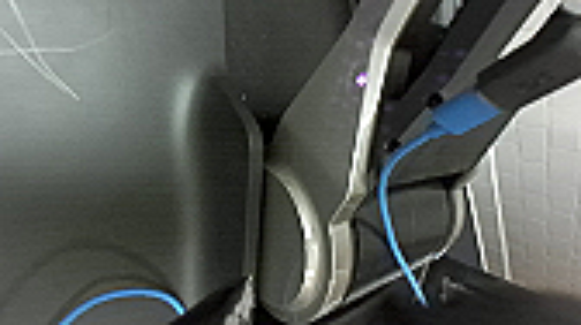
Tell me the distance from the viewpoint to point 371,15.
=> 161 mm.
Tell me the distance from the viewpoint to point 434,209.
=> 237 mm.
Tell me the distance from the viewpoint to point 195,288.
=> 224 mm.
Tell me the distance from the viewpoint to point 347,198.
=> 167 mm.
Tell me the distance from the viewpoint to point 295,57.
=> 303 mm.
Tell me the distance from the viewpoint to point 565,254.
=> 1276 mm.
